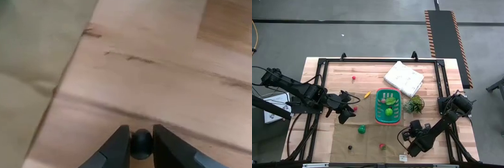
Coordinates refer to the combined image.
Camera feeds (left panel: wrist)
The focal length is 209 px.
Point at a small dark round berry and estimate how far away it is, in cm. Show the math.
Location: (140, 142)
Edges: (141, 129), (141, 159)
Span in the image = 159 - 129 = 30 px
Real span: about 1.6 cm
Distance = focal length * real span / span in the image = 209 * 1.6 / 30 = 11.1 cm
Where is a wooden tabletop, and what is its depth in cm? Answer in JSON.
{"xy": [222, 66], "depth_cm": 12.8}
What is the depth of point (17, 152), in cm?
11.6
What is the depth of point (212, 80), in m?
0.126
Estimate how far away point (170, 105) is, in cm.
12.6
